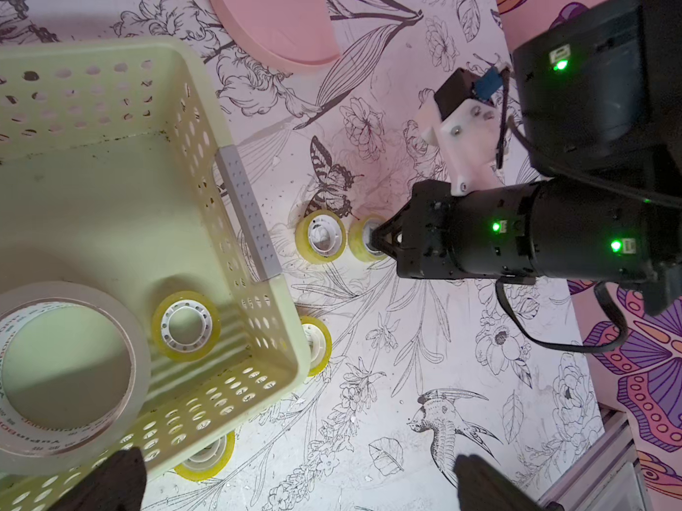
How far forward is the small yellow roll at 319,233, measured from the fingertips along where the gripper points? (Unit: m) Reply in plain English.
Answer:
Approx. 0.243 m.
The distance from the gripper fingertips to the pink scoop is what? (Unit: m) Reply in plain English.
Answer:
Looks like 0.357 m.
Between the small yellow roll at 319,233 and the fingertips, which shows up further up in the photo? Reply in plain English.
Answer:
The small yellow roll at 319,233 is further up in the photo.
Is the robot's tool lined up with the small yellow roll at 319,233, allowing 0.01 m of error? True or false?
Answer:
False.
